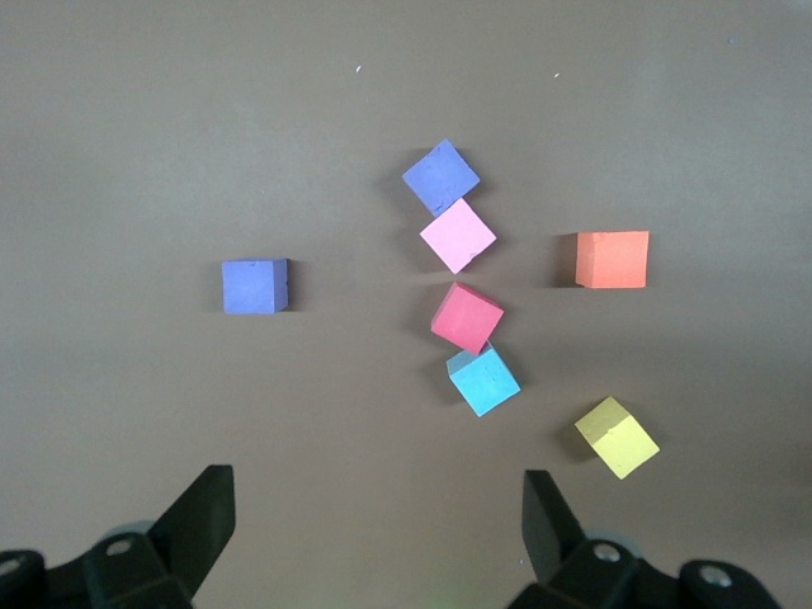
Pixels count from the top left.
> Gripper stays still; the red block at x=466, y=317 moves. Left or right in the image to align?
left
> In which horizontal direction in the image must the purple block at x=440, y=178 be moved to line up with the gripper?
left
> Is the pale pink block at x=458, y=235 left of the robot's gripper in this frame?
no
